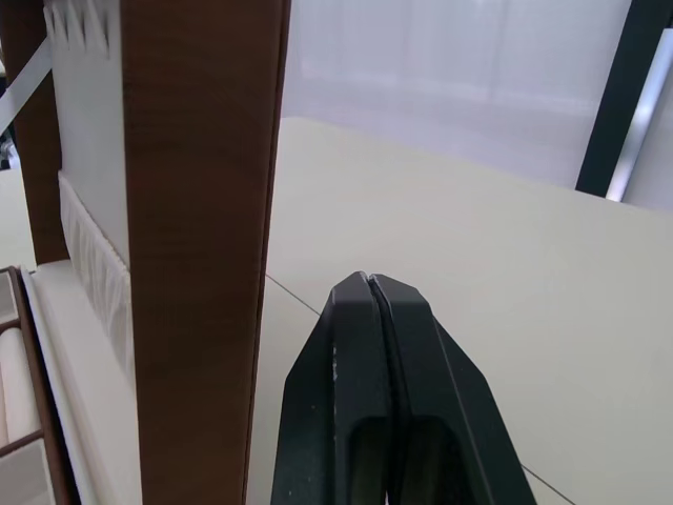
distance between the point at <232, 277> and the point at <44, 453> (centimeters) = 12
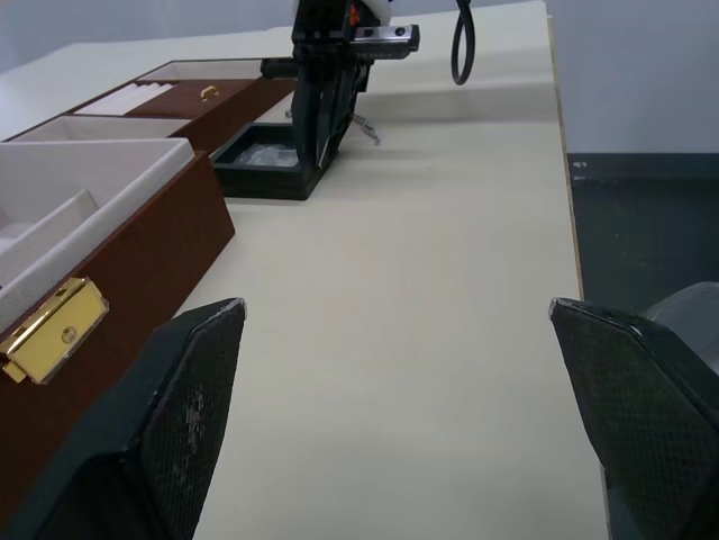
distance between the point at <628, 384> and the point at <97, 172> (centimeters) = 26
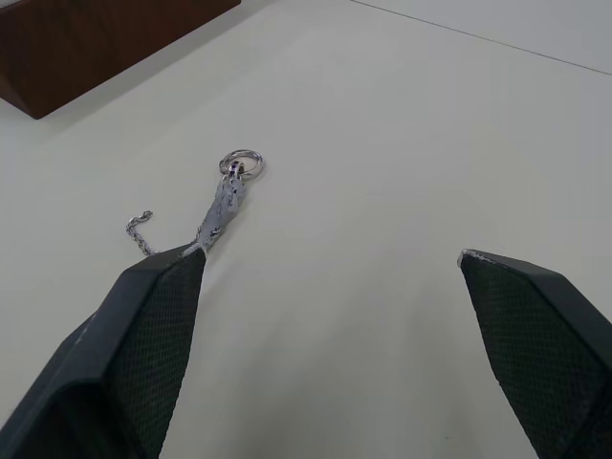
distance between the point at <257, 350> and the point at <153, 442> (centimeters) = 6
